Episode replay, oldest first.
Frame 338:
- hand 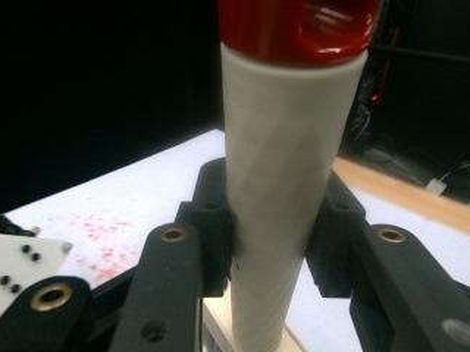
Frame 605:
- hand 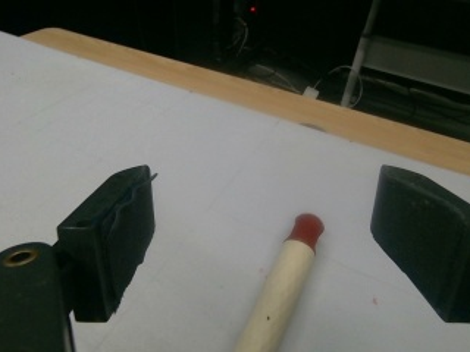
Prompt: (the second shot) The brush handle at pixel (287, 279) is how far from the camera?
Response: approximately 0.19 m

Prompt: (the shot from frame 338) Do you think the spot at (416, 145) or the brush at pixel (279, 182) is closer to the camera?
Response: the brush at pixel (279, 182)

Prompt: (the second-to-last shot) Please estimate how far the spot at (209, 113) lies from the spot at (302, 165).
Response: approximately 1.47 m

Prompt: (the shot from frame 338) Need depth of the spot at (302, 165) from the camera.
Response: approximately 0.07 m

